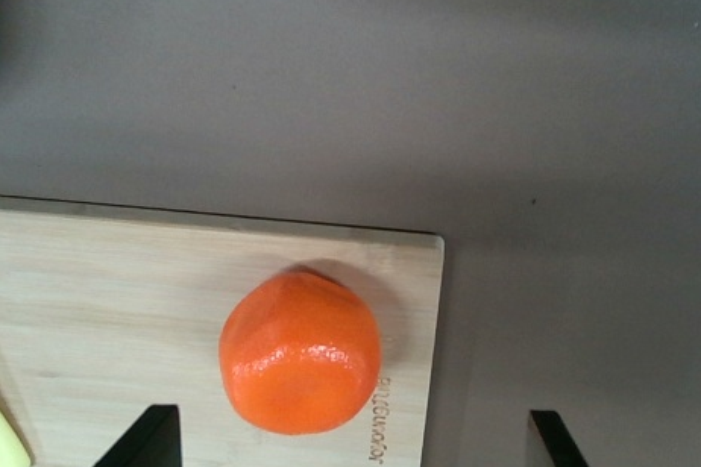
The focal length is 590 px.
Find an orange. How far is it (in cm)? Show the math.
Position in the image: (301, 341)
Endpoints: (290, 270), (309, 433)
Size in pixels = sqrt((309 - 290)**2 + (433 - 270)**2) = 164 px
Real size ~ 7.5 cm
Distance = focal length * real size / size in pixels = 590 * 7.5 / 164 = 27.0 cm
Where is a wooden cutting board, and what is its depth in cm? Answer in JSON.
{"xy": [99, 305], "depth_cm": 31.4}
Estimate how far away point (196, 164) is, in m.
0.288
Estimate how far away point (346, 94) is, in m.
0.268
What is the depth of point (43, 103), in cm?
27.9
